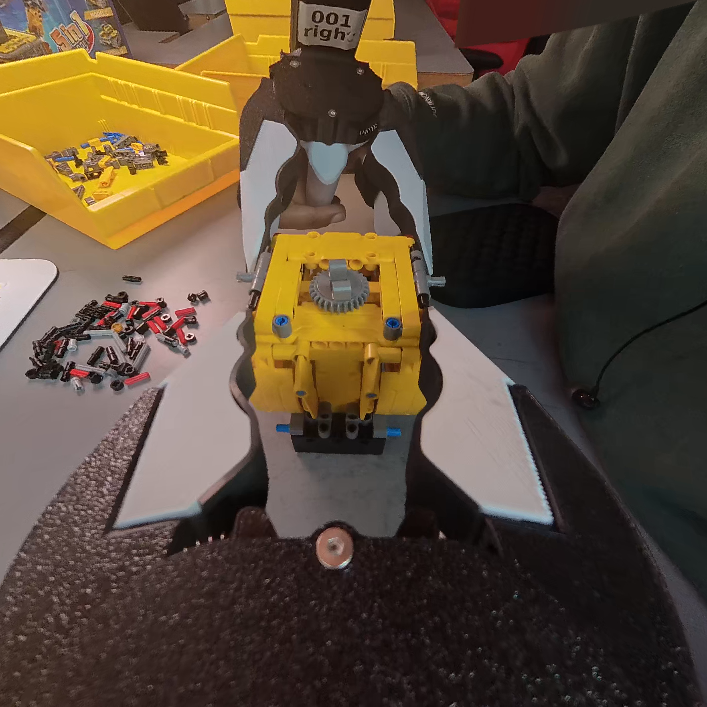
Find the real distance, not the image one, between the point at 619,119 and the point at 487,312.
Approximately 193 millimetres
How far away does the point at 250,661 sit from the point where this was shot?
Approximately 42 millimetres
How far away from the viewer does the point at 619,119 sit?
Approximately 273 millimetres
I wonder if the point at 96,185 is further away from the camera than the point at 487,312. True or false?
True
